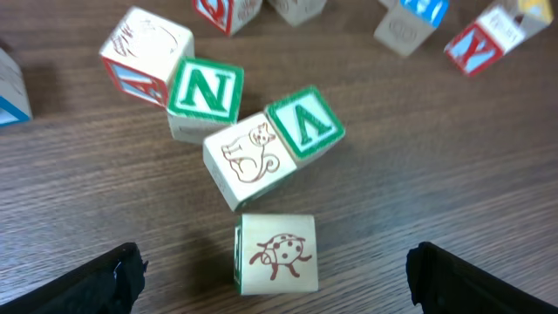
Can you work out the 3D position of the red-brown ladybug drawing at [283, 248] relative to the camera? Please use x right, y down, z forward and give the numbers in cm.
0.2, 3.6, 11.2
